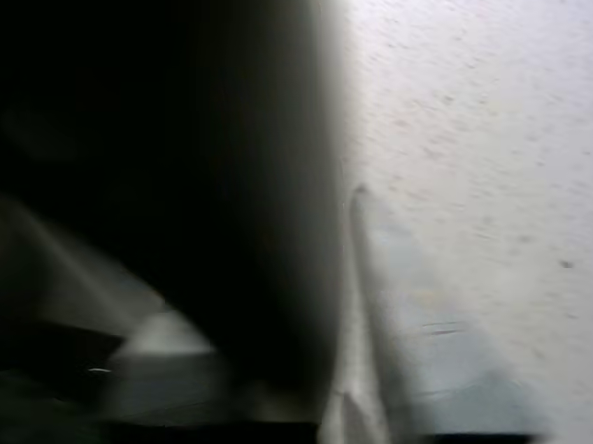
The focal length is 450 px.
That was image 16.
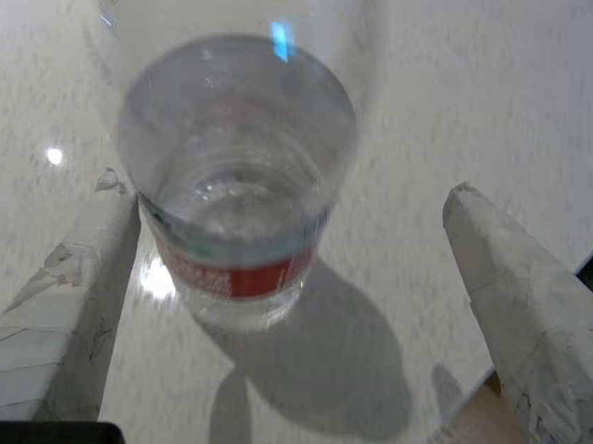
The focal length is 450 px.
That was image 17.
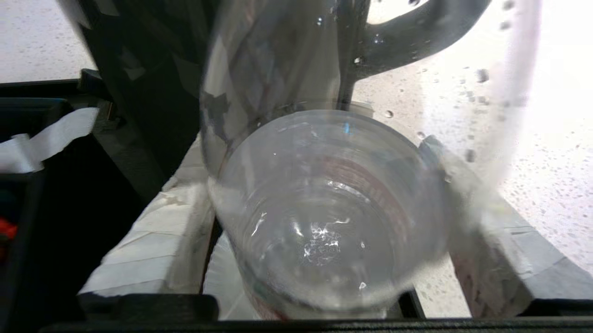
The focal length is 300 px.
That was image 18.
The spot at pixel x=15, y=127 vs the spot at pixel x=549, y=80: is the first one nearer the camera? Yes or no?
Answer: yes
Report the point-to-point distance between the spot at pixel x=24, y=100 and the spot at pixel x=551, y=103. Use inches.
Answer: 16.1 in
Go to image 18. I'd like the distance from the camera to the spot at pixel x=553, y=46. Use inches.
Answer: 13.1 in
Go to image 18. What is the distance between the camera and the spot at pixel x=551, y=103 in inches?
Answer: 11.3 in
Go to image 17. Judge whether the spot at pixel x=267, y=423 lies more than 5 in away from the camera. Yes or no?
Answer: yes
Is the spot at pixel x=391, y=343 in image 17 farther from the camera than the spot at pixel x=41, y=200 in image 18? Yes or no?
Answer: yes
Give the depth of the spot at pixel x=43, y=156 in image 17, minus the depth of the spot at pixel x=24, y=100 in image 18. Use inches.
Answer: 2.8 in
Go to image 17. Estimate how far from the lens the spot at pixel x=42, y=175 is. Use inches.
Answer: 8.3 in
